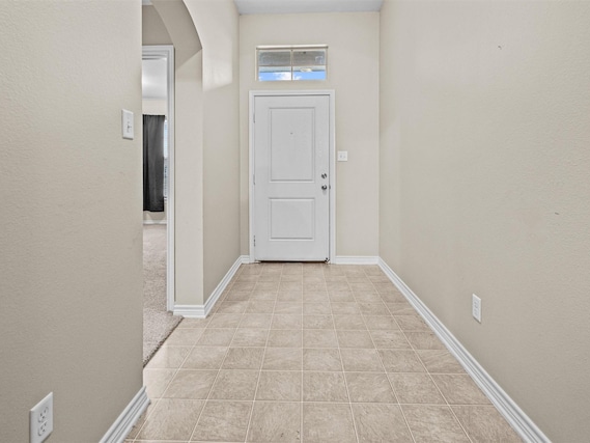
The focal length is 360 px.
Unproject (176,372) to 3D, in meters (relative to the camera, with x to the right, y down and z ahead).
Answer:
(-0.59, 0.75, 1.81)

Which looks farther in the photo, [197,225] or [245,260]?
[245,260]

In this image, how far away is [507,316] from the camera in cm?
147

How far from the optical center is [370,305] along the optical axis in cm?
280

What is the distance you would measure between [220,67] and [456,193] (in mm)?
2210

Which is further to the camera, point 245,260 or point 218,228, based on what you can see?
point 245,260

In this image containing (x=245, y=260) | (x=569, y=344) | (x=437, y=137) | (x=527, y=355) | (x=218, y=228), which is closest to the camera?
(x=569, y=344)

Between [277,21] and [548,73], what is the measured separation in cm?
350

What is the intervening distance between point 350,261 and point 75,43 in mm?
3533

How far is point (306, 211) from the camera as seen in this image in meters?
4.18

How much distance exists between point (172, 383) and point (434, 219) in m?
1.77

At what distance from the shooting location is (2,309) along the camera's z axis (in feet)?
2.63

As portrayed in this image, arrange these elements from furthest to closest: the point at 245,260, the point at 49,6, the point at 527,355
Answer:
the point at 245,260 > the point at 527,355 > the point at 49,6

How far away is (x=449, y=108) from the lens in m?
2.08

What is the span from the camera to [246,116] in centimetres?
410

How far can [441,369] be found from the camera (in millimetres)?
1844

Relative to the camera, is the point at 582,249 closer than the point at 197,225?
Yes

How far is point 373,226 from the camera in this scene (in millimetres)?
4167

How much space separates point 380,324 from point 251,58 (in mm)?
3176

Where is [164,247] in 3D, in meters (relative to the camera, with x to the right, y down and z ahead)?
(-1.94, 0.39, 5.38)

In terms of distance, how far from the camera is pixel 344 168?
13.6 feet

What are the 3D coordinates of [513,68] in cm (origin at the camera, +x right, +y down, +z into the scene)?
(85, -59, 142)

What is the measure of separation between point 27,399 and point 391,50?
3.68 m
